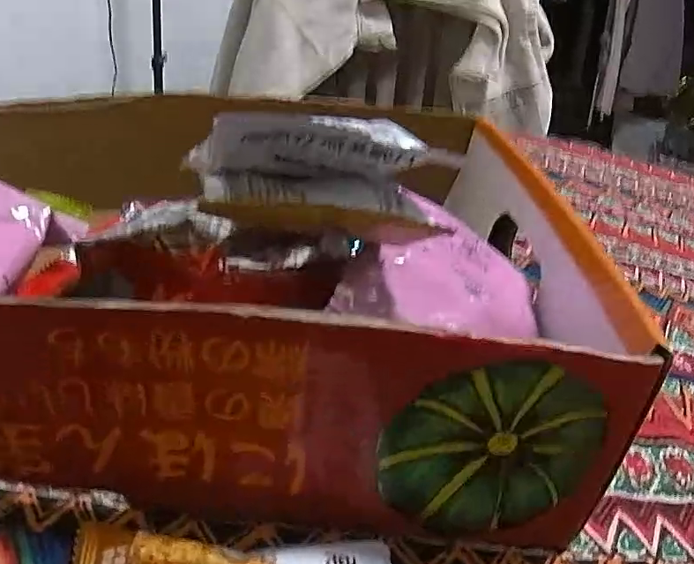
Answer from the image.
### how far away is the point at (577, 547) from the point at (545, 243)
[centimetres]
10.6

### Which has the lower depth value, the point at (574, 461) or the point at (545, 37)?
point at (574, 461)

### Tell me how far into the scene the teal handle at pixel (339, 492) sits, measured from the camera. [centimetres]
Teal handle not found.

